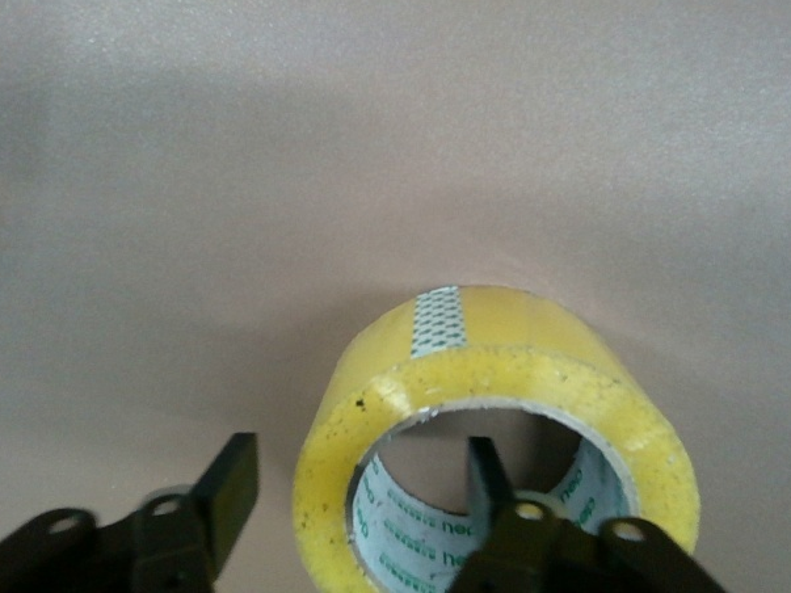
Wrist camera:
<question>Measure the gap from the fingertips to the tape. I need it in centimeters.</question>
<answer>7.1 centimeters.</answer>
